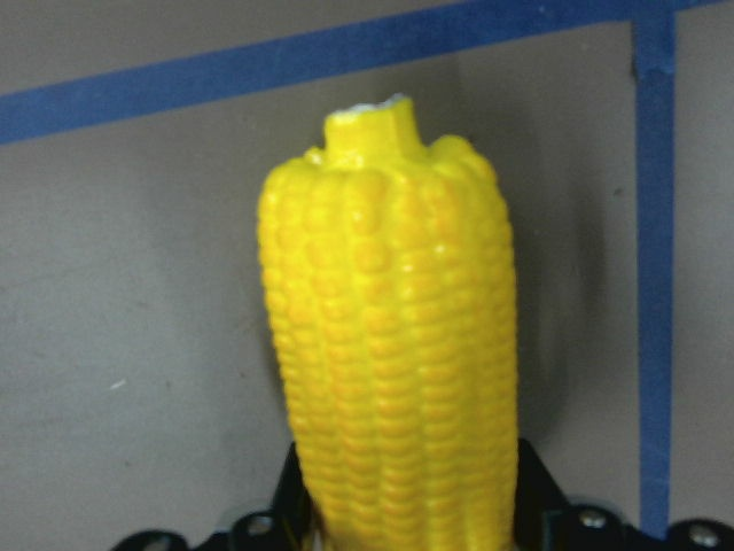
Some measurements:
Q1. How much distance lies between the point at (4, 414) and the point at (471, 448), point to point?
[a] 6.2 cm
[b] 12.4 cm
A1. b

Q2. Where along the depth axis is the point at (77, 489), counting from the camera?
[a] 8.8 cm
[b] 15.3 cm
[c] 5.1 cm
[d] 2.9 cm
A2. b

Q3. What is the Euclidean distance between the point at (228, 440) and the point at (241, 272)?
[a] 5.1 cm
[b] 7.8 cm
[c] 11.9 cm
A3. a

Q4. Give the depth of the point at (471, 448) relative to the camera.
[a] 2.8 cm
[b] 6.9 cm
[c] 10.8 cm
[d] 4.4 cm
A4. c

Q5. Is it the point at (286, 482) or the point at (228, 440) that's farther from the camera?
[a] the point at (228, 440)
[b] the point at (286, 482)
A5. a

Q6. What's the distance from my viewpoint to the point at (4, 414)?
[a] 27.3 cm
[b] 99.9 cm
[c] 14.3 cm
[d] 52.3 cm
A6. c

